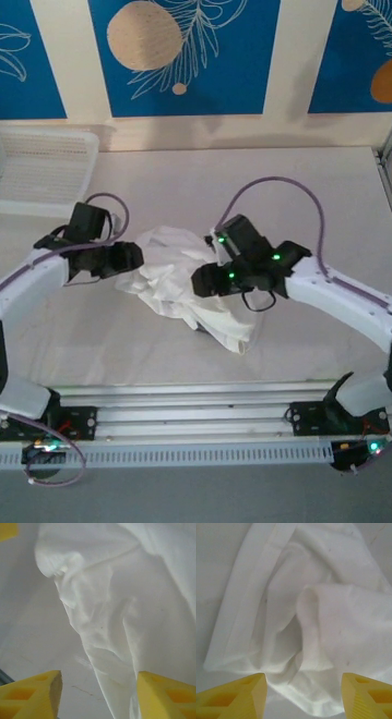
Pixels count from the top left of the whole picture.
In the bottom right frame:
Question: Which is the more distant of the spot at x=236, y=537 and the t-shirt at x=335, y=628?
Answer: The spot at x=236, y=537.

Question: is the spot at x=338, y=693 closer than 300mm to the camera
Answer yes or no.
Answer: Yes.

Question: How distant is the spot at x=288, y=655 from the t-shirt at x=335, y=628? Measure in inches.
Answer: ~2.8in.

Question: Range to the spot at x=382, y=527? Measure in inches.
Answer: ~9.7in.

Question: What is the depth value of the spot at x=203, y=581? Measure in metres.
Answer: ~0.154m.

